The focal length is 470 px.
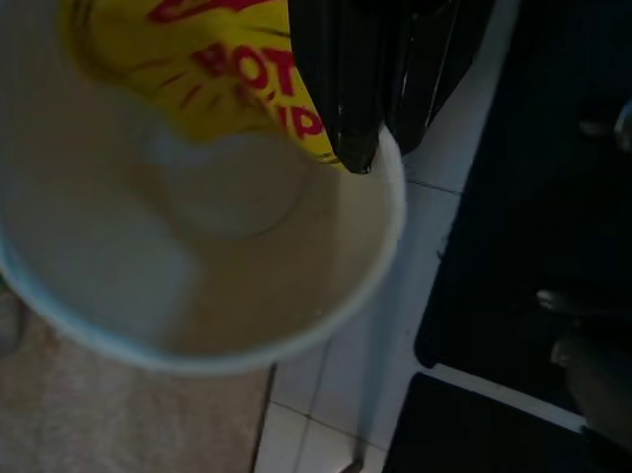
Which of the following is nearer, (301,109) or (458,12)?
(458,12)

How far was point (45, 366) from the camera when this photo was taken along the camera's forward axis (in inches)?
11.62

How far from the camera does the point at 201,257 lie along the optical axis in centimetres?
14.1

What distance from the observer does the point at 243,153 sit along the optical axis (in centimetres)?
14.5

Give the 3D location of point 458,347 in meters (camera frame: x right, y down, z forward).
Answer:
(0.268, 0.208, 0.875)

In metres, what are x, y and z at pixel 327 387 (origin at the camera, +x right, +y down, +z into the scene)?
(0.026, 0.323, 1.004)

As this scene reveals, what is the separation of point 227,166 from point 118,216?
35mm

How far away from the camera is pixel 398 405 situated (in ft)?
3.11

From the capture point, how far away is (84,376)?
28.5cm

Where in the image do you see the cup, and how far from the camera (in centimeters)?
[181, 232], 14.3 centimeters

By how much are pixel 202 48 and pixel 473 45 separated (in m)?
0.08

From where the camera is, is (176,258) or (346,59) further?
(176,258)

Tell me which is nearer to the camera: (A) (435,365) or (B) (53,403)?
(B) (53,403)

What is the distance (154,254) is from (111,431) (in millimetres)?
203

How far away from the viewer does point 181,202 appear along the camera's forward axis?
14.5 centimetres

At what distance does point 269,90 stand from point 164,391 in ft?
0.64

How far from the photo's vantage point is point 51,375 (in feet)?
0.97

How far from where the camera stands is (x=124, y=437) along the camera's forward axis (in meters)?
0.28
